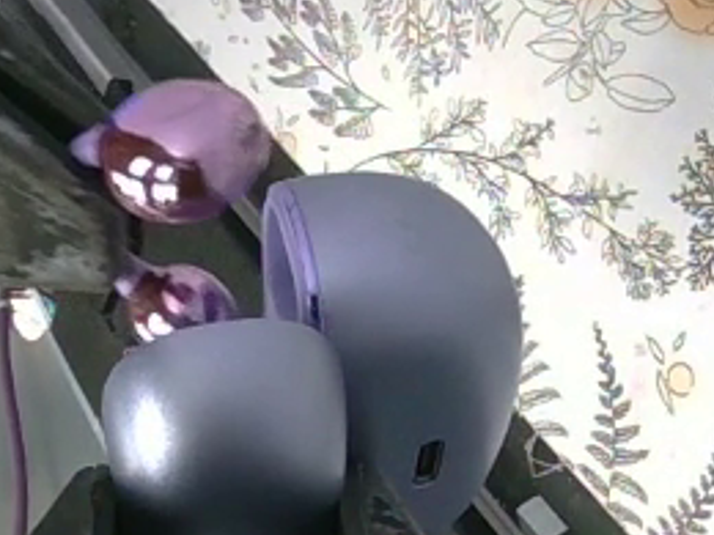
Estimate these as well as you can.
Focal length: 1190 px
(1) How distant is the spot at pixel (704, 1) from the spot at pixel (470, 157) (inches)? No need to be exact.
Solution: 3 inches
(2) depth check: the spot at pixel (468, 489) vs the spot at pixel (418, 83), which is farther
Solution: The spot at pixel (418, 83)
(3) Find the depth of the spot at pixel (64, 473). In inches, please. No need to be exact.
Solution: 21 inches
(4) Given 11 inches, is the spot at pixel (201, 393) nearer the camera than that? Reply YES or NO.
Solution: YES
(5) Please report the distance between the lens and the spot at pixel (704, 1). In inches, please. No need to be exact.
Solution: 11 inches
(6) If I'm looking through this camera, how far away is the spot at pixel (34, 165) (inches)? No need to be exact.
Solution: 5 inches
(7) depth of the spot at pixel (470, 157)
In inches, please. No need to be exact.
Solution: 13 inches
